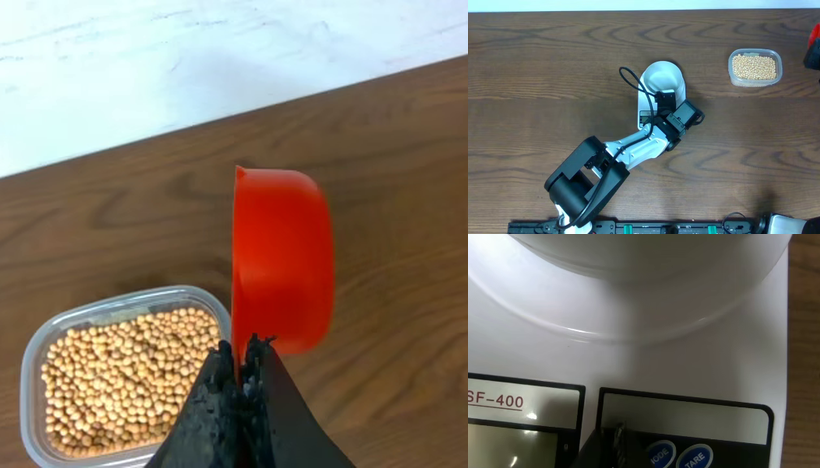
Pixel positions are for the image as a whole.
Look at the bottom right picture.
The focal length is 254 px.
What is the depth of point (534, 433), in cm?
9.6
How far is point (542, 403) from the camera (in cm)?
9.6
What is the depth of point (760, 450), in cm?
9.7
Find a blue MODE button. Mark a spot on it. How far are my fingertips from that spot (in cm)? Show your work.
Where the fingertips would meet: pixel (611, 444), depth ≈ 9.5 cm
Blue MODE button: pixel (659, 456), depth ≈ 9.6 cm
Ahead = object depth − fingertip depth = 9.6 − 9.5 = 0.1 cm
Right of the fingertips ≈ 1.8 cm
Down from the fingertips ≈ 0.5 cm
Distance = √(ahead² + right² + down²) = √(0.1² + 1.8² + 0.5²) = 1.9 cm
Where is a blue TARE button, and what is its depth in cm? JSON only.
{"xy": [693, 461], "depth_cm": 9.7}
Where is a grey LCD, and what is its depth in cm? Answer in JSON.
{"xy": [479, 445], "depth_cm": 9.5}
